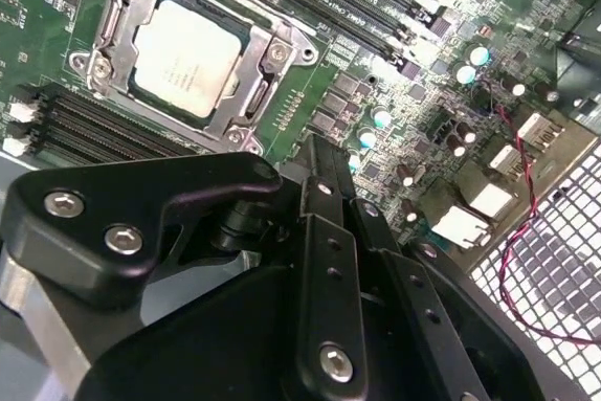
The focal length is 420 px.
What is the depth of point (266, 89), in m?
0.20
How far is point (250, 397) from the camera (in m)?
0.06
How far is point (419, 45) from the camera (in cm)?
17.2
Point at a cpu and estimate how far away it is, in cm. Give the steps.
Position in the image: (185, 58)
Endpoints: (136, 36), (226, 80)
Apparent size = √((226 - 136)² + (80 - 36)²) = 100 px
True size ≈ 4.4 cm
Depth = focal length × true size / apparent size = 420 × 4.4 / 100 = 18.5 cm
